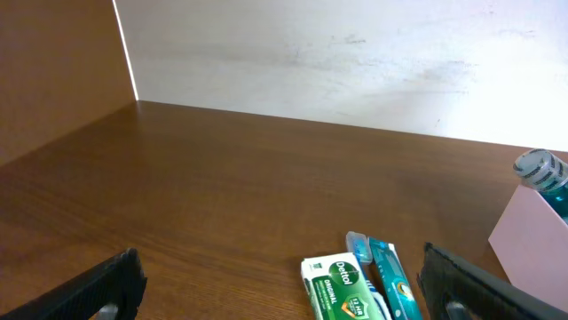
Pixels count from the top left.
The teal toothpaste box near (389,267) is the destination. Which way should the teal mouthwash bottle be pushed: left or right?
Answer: left
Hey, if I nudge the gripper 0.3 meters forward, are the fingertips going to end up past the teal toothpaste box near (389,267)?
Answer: yes
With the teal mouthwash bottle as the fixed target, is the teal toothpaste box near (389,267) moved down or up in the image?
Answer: up
